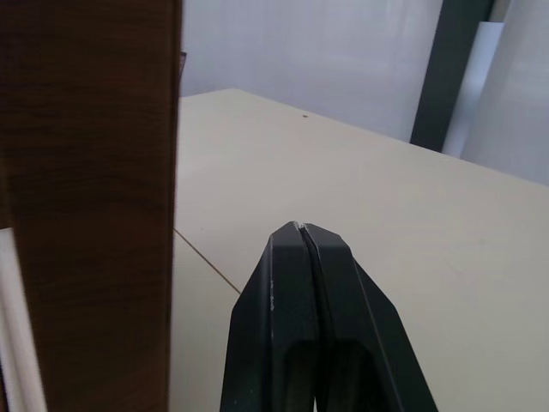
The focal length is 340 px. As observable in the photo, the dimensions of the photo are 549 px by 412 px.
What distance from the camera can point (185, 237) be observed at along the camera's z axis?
313mm

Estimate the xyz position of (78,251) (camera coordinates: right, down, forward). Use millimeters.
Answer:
(-38, 9, 65)

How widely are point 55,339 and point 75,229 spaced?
2.7cm

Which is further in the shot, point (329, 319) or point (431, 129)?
point (431, 129)

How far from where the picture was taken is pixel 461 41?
0.588m

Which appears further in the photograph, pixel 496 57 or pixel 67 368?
pixel 496 57

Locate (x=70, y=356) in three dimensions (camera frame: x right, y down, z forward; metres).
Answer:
(-0.045, 0.033, 0.074)

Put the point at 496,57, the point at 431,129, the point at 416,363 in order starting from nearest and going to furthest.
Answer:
the point at 416,363 → the point at 496,57 → the point at 431,129

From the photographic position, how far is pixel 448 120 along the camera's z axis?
65.4 cm

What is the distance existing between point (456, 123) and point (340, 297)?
700mm

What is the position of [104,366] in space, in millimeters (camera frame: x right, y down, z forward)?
(-40, 38, 79)

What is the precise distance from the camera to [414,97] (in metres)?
0.705

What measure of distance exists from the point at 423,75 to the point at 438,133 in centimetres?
12.3

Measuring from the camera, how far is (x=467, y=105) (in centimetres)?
61.9

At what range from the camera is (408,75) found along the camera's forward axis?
2.291 ft

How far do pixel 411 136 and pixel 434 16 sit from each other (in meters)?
0.230

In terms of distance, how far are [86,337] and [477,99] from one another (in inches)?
28.06

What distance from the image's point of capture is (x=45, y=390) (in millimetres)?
74

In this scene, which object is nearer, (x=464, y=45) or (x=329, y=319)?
(x=329, y=319)

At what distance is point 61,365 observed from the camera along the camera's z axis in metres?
0.073

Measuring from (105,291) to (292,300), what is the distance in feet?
0.133

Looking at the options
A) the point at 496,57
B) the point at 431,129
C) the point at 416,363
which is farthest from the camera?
the point at 431,129

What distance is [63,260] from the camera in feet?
0.212
